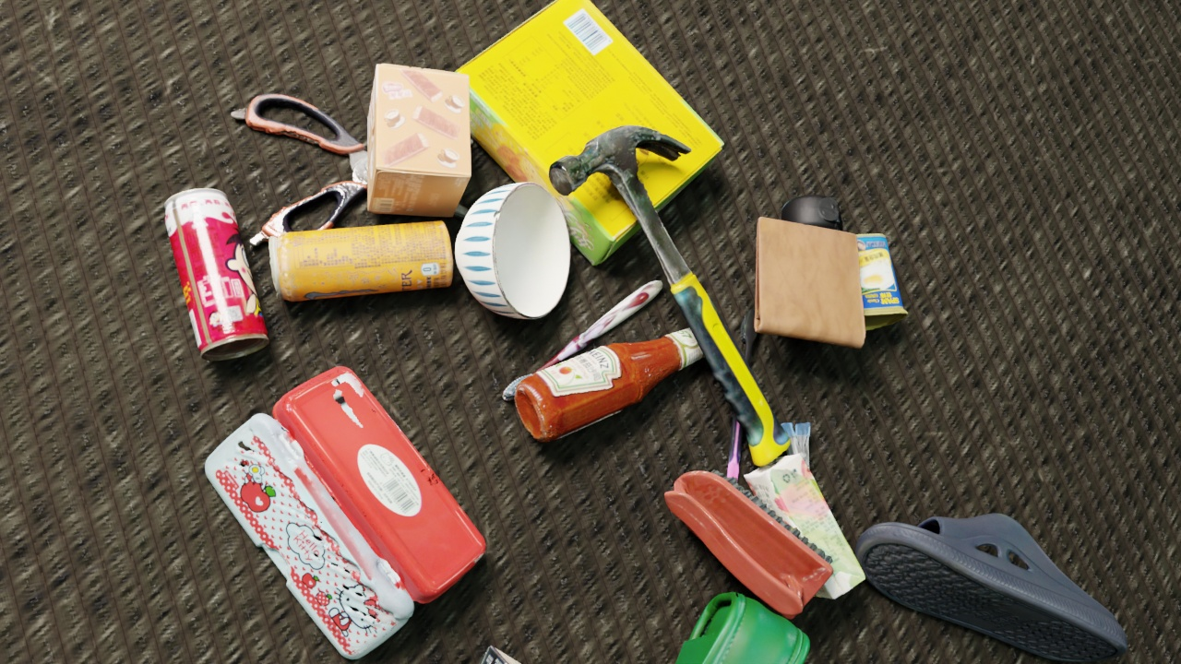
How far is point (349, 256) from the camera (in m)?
0.690
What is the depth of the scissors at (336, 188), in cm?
76.1
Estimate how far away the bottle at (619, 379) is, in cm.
74.9
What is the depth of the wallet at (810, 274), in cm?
76.8
